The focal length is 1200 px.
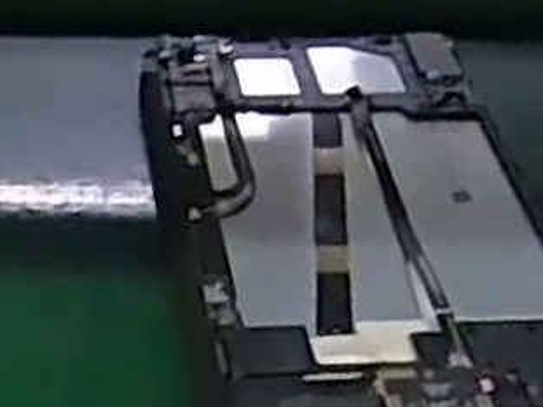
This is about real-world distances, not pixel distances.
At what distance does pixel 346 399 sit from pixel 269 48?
8.53 inches

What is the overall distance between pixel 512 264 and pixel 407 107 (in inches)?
3.91

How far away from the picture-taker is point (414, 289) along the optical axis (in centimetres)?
49.2

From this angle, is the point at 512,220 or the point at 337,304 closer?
the point at 337,304

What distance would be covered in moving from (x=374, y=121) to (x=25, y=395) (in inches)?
8.20

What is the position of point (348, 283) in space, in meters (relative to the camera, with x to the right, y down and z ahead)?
(0.029, 0.031, 0.486)

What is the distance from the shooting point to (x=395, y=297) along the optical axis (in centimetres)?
48.7

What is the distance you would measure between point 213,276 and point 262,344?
40mm

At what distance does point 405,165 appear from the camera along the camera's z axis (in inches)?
21.41

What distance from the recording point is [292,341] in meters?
0.458

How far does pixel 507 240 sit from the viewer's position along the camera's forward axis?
0.521 meters

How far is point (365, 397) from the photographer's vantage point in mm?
443

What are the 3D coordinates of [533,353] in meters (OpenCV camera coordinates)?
(0.094, 0.054, 0.464)

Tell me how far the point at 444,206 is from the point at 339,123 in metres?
0.066

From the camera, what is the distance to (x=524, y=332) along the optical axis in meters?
0.471

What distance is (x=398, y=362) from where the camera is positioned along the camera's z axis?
45.4cm

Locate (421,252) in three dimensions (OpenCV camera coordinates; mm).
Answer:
(60, 19, 505)

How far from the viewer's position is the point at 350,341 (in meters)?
0.460

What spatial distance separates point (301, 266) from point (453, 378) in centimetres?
7.4
